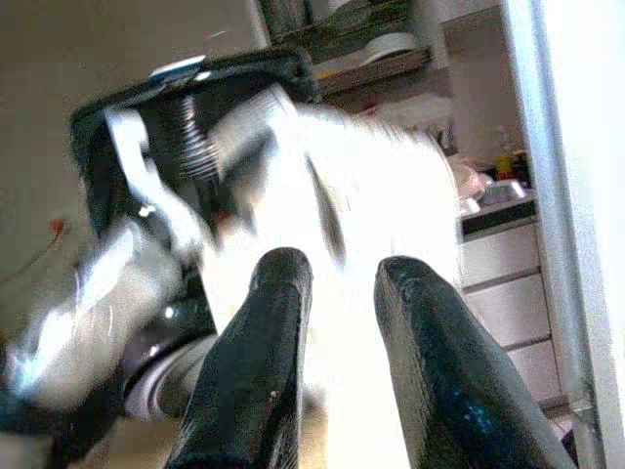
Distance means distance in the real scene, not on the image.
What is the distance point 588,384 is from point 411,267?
363mm

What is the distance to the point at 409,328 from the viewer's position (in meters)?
0.071

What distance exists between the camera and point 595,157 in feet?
0.925

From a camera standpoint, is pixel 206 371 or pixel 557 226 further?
pixel 557 226

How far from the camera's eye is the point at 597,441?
35.4cm

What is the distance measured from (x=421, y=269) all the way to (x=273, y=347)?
1.54 inches

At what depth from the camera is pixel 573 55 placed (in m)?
0.279

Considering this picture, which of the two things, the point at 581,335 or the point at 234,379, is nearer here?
the point at 234,379

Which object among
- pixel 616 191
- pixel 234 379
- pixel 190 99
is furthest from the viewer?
pixel 190 99

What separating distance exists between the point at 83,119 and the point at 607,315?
0.903 meters

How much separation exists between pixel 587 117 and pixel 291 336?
0.308 m

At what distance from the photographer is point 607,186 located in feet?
0.923

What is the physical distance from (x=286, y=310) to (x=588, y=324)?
1.164 ft

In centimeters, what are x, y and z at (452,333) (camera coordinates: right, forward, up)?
(2.3, 6.4, -1.7)

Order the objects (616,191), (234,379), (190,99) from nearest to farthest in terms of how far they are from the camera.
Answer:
(234,379) → (616,191) → (190,99)

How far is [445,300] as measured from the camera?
0.073m

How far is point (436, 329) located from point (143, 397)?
2.967 feet

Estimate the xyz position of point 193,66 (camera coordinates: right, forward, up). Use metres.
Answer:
(-0.228, 0.766, 0.314)

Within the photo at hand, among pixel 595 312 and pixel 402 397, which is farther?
pixel 595 312

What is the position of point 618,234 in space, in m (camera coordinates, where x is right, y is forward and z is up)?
(0.225, 0.286, -0.005)

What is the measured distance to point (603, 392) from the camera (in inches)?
12.88

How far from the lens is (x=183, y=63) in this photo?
2.548ft

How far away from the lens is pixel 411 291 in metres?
0.077
